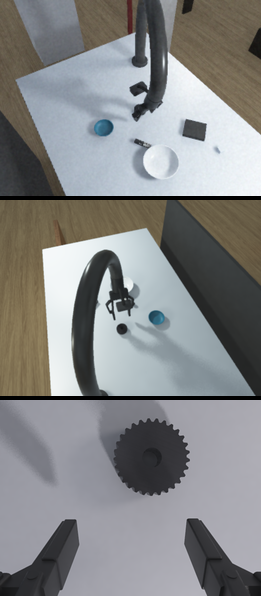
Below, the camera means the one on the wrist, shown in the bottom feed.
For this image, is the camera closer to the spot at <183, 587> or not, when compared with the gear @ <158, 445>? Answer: no
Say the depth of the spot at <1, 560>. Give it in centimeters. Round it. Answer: 18 cm
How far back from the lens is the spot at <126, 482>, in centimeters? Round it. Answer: 18 cm
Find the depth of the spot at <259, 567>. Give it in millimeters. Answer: 189 mm
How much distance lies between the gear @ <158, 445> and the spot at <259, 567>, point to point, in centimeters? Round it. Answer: 14 cm
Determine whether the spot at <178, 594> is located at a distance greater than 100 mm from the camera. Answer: yes
